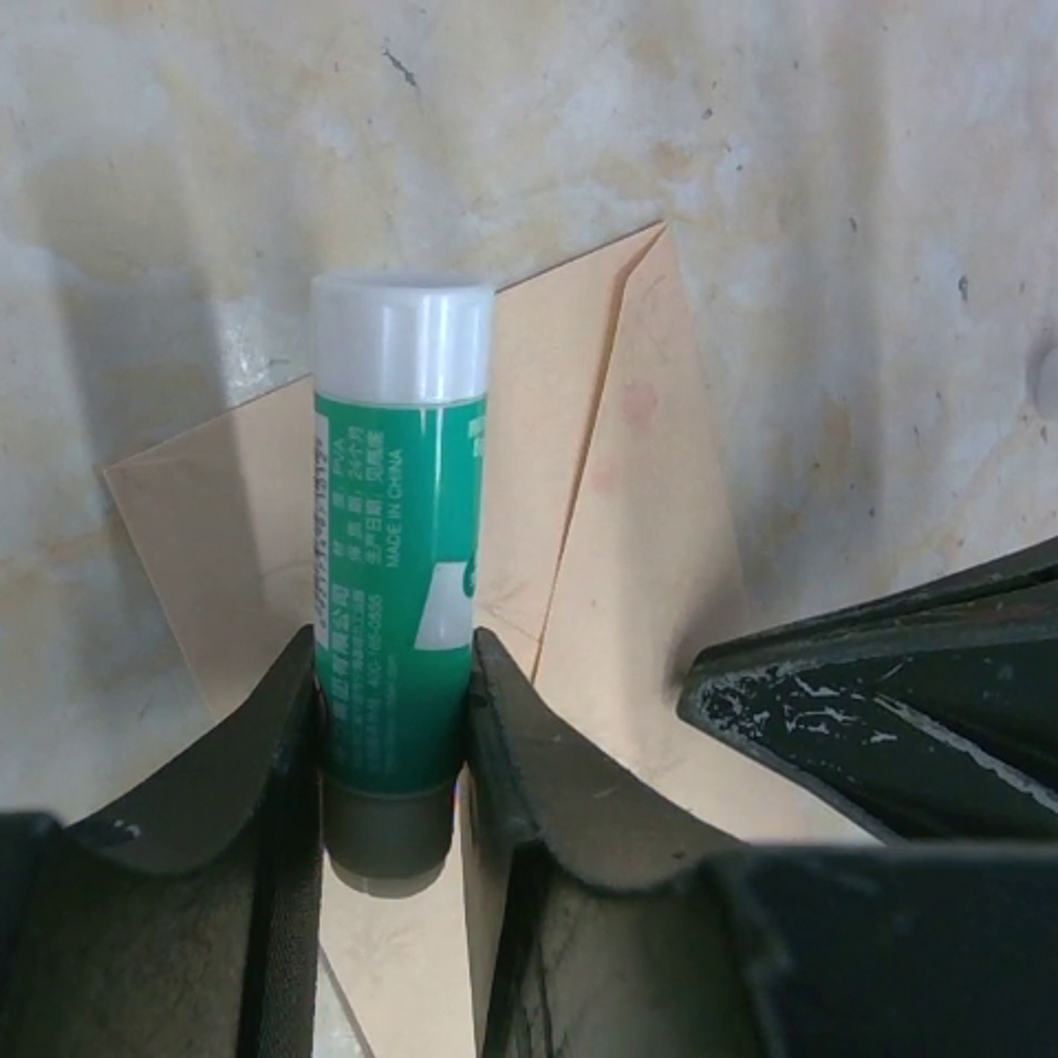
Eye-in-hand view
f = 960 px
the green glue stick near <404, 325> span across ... 1.8 cm
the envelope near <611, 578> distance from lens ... 18.2 cm
